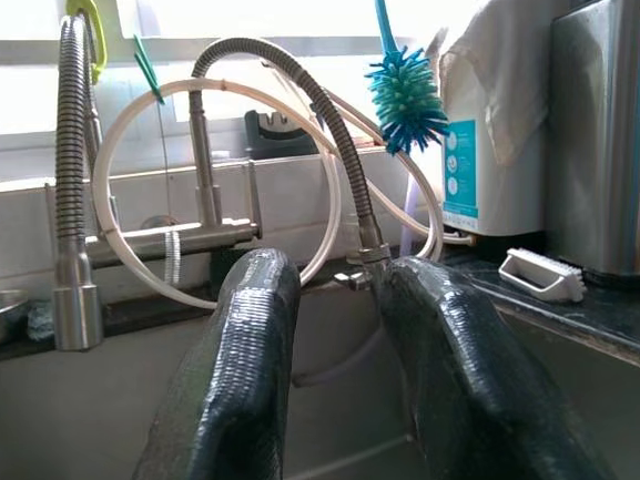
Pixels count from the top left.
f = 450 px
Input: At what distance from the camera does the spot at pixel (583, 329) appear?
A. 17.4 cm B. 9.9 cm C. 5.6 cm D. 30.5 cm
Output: D. 30.5 cm
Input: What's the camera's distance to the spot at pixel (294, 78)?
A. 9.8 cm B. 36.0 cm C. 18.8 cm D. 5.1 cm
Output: B. 36.0 cm
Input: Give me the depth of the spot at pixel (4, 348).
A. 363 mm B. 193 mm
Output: A. 363 mm
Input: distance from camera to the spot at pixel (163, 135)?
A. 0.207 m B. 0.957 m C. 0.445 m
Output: C. 0.445 m
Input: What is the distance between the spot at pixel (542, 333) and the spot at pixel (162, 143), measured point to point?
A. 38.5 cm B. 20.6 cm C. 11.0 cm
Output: A. 38.5 cm
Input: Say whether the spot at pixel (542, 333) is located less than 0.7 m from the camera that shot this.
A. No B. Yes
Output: B. Yes
